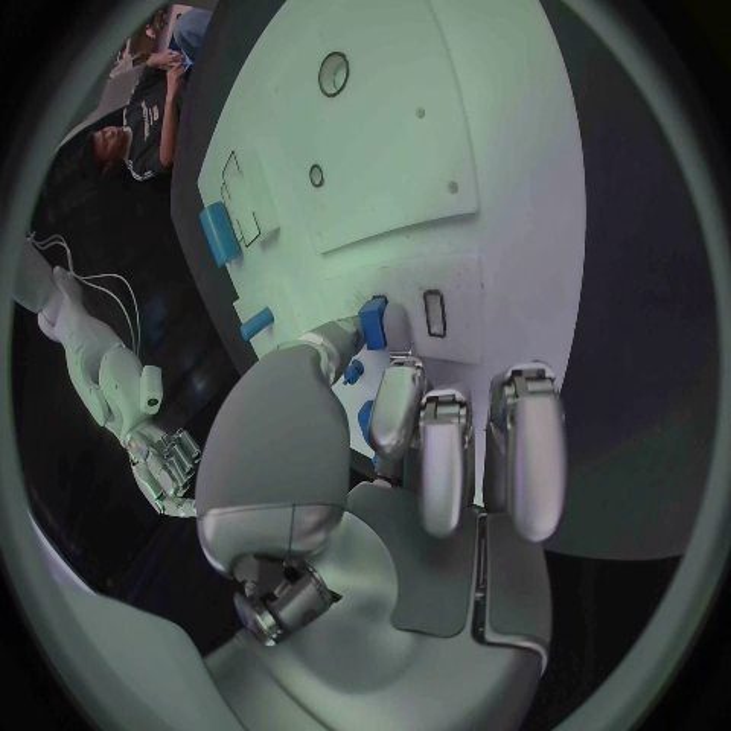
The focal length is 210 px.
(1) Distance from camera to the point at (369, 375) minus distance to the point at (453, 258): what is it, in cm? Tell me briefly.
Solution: 9.0cm behind.
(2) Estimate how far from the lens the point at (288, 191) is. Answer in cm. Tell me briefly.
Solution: Depth: 13.2cm.
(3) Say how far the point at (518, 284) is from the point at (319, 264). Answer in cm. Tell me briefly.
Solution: I'd say 13.6cm.
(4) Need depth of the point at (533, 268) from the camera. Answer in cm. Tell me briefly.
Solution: About 8.3cm from the camera.
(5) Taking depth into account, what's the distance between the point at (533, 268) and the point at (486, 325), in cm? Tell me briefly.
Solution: Straight line: 3.8cm.
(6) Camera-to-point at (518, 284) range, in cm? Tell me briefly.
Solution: The depth is 9.1cm.
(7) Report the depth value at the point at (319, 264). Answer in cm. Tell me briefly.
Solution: The camera is 15.2cm from the point at (319, 264).
